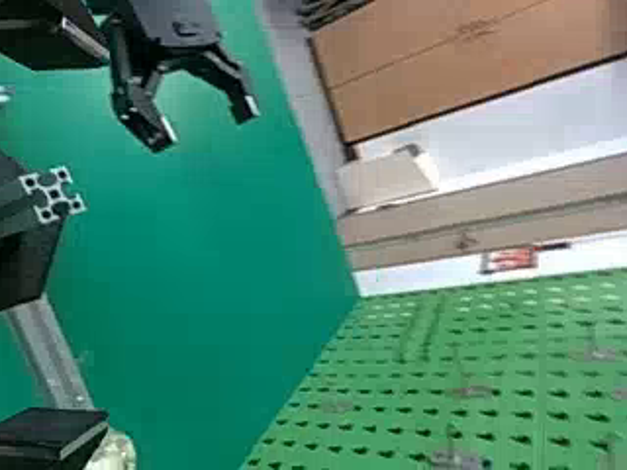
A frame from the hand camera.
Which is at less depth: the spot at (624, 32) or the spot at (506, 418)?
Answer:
The spot at (506, 418) is closer to the camera.
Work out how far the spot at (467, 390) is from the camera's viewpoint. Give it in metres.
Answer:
I'd say 0.74 metres.
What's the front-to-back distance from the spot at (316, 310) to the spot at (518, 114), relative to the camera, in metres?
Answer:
1.47 metres, approximately.
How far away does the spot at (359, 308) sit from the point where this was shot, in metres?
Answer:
It's roughly 1.21 metres from the lens.
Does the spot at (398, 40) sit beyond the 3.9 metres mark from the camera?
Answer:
No.
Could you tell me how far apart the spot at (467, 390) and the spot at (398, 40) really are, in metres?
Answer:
2.55 metres or so.
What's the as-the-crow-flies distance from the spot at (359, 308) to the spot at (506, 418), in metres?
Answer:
Close to 0.59 metres.
